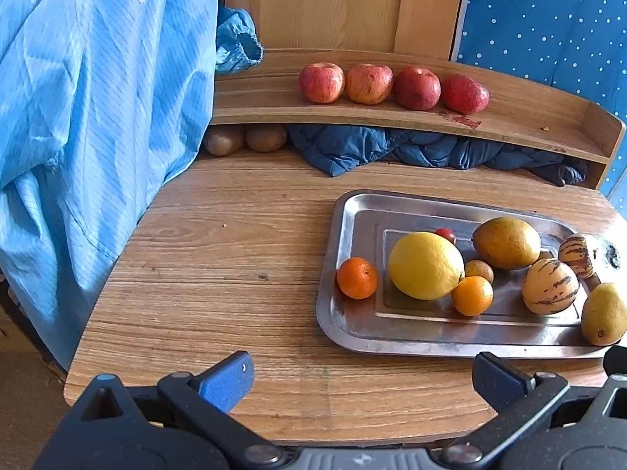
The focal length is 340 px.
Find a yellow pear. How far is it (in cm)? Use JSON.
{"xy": [605, 314], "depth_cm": 24.3}
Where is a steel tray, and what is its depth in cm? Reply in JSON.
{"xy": [355, 228], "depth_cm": 35.3}
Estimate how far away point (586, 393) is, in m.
0.08
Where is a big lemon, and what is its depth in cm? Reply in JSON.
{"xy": [424, 265], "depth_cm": 26.3}
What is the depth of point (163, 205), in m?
0.35
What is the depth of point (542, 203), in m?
0.44
